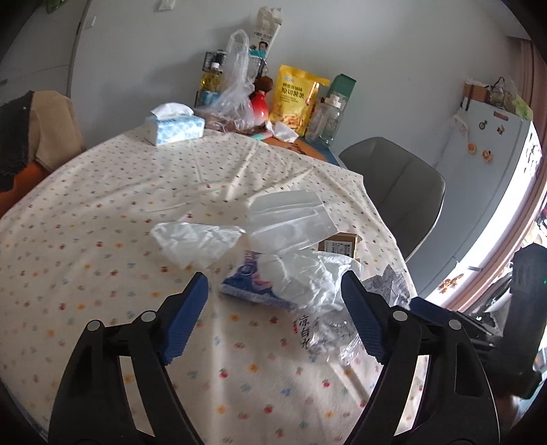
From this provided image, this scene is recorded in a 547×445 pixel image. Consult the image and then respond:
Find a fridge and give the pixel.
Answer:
(489, 147)

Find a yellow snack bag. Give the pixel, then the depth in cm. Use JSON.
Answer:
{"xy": [297, 99], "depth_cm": 72.8}

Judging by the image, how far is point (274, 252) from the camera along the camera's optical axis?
0.232 metres

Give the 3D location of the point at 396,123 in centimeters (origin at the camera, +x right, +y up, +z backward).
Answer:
(67.1, 52.1, -91.8)

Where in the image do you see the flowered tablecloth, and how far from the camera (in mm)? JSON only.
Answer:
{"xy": [102, 205], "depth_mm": 223}

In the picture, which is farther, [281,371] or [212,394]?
[281,371]

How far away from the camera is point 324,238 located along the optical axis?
0.241 meters

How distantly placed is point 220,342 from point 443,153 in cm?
141.6

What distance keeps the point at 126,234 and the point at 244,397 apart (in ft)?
0.690

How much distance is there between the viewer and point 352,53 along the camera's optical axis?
746 mm

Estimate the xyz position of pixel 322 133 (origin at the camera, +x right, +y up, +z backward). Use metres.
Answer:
(0.205, 0.353, -0.803)

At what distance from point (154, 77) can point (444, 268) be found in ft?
6.230

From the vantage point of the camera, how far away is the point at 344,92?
80.9 cm

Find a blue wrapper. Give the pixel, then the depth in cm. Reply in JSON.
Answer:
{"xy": [253, 277], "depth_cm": 18.9}

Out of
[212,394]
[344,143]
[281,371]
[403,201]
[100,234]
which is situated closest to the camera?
[212,394]

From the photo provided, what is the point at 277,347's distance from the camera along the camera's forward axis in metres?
0.161

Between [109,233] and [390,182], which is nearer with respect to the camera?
[109,233]

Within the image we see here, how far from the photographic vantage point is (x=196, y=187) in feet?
1.047

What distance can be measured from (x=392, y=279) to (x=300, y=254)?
101mm

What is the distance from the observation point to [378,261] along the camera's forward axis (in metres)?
0.305

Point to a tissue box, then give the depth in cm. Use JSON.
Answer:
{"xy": [174, 126], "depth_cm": 41.8}

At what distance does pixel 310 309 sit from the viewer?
165mm
